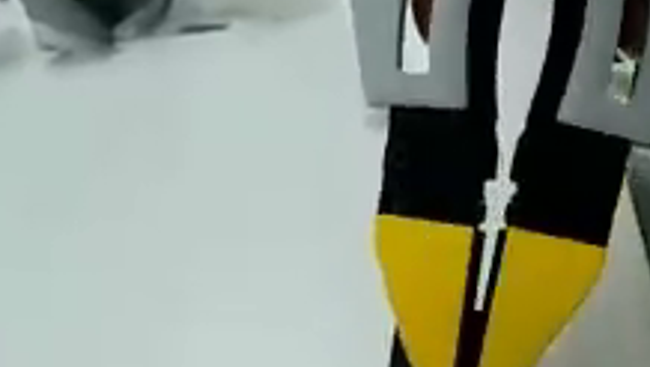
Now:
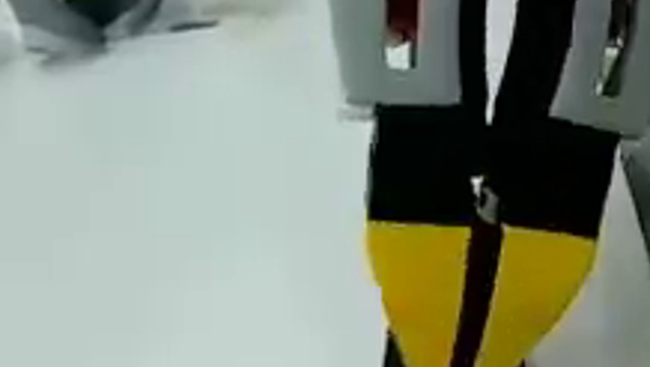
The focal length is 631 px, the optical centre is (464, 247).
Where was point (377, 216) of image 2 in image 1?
[385, 211]
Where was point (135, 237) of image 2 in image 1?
[143, 235]
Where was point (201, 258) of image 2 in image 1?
[208, 257]
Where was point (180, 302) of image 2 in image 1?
[187, 301]
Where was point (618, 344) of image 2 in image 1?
[619, 352]
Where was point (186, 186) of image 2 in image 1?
[194, 187]
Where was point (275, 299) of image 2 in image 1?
[282, 300]
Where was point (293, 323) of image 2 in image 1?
[299, 324]
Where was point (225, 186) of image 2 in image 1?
[233, 188]
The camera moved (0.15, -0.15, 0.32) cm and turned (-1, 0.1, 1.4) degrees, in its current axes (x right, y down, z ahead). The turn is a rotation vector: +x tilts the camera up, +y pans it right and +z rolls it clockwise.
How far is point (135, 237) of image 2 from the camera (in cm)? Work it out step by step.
Match in image 1: (143, 235)
Lens distortion: too large to triangulate
Depth by eye ≈ 23.7 cm
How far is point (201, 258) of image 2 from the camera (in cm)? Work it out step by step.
Match in image 1: (208, 257)
Lens distortion: too large to triangulate
Depth by eye ≈ 22.5 cm
